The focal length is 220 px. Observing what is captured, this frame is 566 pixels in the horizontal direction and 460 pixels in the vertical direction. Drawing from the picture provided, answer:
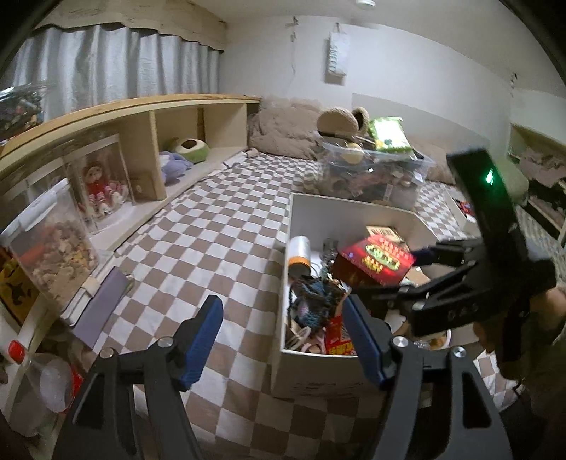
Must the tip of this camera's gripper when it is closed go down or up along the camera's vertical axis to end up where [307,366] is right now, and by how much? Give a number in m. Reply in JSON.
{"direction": "down", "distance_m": 0.059}

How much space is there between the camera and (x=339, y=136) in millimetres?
537

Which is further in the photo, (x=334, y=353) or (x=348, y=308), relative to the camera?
(x=334, y=353)

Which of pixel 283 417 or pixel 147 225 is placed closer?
pixel 283 417

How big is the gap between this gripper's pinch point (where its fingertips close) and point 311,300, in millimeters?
126

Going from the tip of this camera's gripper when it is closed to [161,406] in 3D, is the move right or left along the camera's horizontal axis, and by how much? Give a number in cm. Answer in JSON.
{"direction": "left", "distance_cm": 3.5}

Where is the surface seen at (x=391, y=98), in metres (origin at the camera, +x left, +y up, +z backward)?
(-0.701, 0.916, -1.024)

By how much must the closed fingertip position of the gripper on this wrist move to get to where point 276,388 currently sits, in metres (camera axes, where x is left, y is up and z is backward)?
(0.004, -0.111, -0.052)

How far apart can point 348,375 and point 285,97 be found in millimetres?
1452

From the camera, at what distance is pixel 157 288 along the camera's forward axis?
31.0 centimetres

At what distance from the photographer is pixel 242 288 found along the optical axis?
1.094 ft

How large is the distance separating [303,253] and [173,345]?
1.004 ft

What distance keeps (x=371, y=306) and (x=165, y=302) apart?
286mm

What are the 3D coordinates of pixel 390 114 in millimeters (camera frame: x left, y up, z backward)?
(-703, 822, -1086)

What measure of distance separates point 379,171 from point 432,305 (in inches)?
21.91

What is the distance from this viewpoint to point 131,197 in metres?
0.49

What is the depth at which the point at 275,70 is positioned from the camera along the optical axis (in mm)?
1066

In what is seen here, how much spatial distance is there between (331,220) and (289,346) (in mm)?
258

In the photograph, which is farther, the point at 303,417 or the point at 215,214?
the point at 215,214

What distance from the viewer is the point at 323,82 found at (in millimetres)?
1068

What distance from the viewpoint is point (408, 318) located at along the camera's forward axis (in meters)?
0.11

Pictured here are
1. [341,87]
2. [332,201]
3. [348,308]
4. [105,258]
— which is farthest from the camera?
[341,87]

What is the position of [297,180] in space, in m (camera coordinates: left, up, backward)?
(-0.063, 0.231, -0.781)

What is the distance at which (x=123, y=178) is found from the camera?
44.5cm

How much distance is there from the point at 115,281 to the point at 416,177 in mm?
808

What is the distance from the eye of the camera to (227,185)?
0.69 metres

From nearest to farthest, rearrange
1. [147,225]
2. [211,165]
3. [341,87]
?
[147,225] < [211,165] < [341,87]
